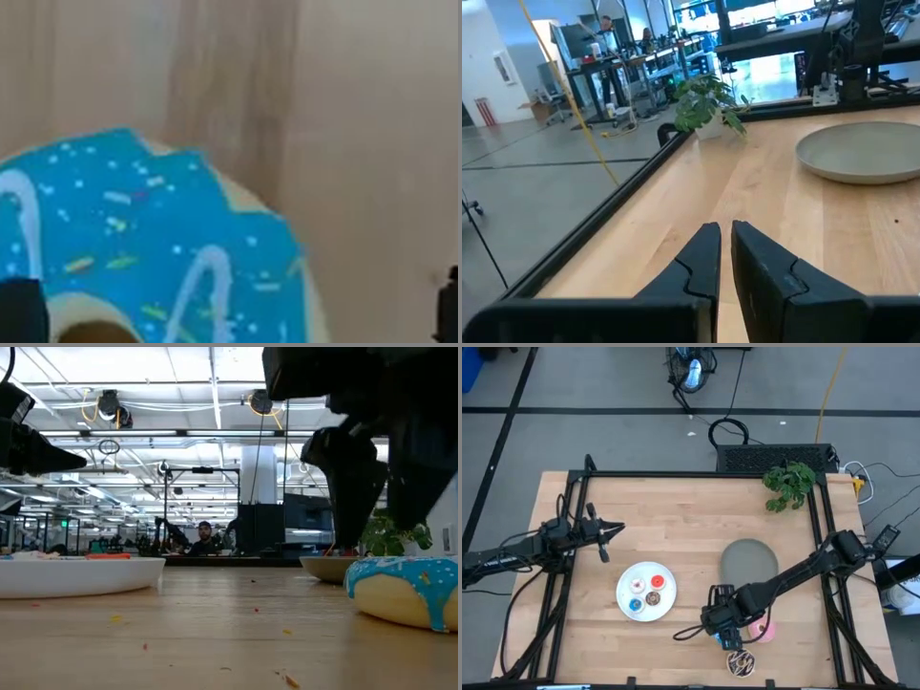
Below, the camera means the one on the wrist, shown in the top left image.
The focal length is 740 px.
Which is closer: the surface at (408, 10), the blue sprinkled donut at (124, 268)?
the blue sprinkled donut at (124, 268)
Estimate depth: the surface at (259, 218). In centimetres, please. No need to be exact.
about 12 centimetres
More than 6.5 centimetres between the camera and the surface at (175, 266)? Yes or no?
yes
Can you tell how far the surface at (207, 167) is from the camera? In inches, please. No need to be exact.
about 5 inches
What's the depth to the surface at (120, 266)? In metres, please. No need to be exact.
about 0.12 metres
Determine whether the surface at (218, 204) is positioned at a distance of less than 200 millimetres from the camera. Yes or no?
yes
